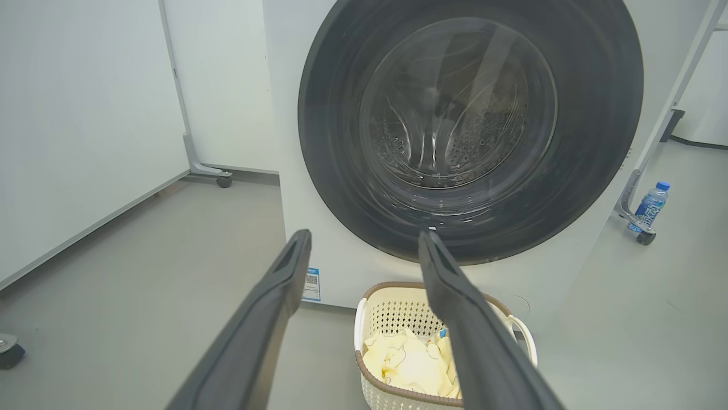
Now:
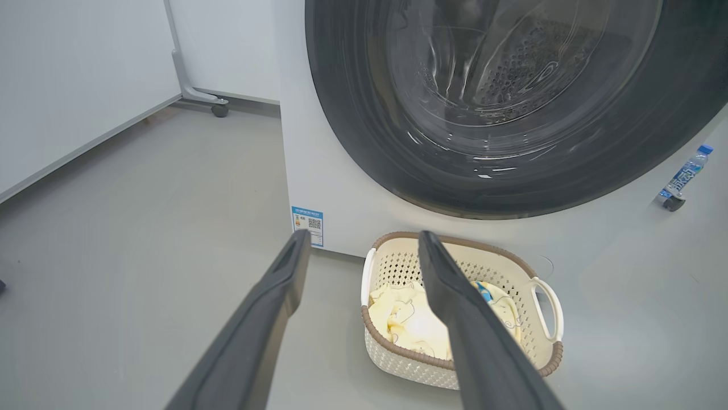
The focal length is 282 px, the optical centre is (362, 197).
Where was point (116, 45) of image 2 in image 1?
[137, 133]
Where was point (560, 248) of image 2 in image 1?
[531, 287]
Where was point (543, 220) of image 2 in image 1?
[510, 263]
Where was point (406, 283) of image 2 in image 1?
[399, 330]
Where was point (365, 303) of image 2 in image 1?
[358, 348]
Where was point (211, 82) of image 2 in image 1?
[217, 158]
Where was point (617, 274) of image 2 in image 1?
[598, 309]
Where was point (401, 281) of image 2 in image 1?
[394, 329]
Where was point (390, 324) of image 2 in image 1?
[384, 370]
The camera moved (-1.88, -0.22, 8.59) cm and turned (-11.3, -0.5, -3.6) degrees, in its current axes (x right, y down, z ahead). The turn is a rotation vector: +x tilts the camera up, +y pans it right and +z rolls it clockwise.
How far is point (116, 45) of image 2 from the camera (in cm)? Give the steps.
Match in image 1: (137, 133)
Lens distortion: too large to triangulate
Estimated depth ≈ 77.6 cm
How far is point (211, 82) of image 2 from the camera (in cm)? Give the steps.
Match in image 1: (217, 158)
Lens distortion: small
Without the rotation = (217, 158) rotated by (11.3, 0.5, 3.6) degrees = (217, 90)
Disparity in y = 90 - 82 = 8 px, too small to triangulate
Estimated depth ≈ 107.0 cm
